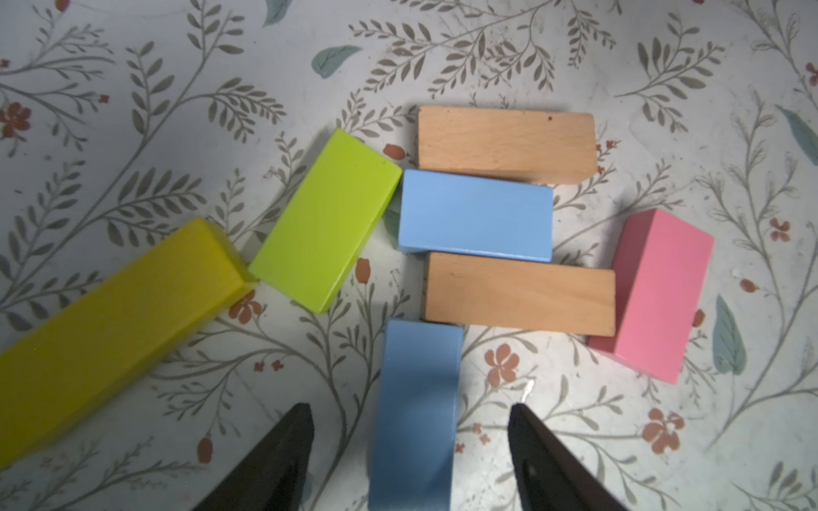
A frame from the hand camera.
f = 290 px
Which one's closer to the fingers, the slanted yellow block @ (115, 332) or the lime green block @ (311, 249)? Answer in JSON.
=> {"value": "lime green block"}
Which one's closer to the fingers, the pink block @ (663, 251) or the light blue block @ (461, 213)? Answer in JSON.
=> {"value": "light blue block"}
